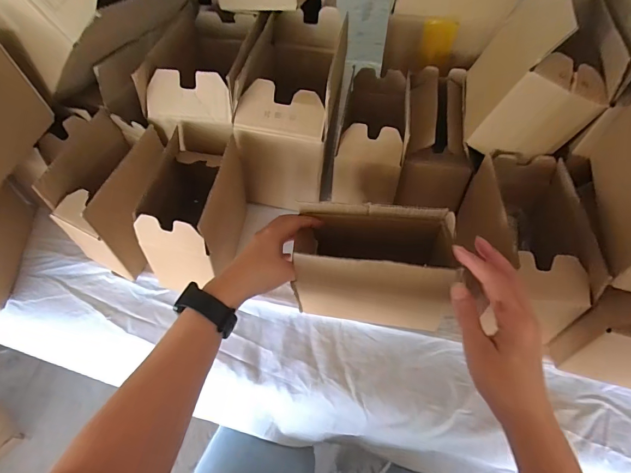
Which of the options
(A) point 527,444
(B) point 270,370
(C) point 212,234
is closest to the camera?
(A) point 527,444

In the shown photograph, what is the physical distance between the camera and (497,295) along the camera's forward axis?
1.108ft

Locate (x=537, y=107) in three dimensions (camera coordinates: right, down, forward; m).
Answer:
(0.247, -0.145, 0.443)

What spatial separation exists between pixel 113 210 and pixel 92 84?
0.207 m

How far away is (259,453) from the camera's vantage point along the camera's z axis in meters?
0.522

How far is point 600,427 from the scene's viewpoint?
0.461 meters

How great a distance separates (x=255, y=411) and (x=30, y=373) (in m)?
0.951

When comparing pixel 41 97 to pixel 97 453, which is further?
pixel 41 97

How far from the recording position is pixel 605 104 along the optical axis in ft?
1.394

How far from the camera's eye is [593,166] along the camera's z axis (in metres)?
0.458

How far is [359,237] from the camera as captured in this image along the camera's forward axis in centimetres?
50.9

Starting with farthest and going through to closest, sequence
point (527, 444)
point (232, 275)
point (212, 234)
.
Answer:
1. point (212, 234)
2. point (232, 275)
3. point (527, 444)

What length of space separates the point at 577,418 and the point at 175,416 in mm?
454

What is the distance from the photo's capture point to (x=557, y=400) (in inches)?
18.78

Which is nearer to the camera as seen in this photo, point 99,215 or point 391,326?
point 99,215

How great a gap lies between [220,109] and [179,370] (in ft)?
1.211

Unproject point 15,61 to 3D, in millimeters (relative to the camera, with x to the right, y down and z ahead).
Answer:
(-378, -220, 448)

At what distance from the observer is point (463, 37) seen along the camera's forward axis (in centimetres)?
62.5

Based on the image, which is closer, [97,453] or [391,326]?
[97,453]

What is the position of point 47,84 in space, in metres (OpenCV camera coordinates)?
(-0.376, -0.213, 0.502)

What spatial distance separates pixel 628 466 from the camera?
1.446 feet

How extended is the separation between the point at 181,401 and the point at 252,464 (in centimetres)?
26.1

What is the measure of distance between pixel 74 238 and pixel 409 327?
1.611 ft
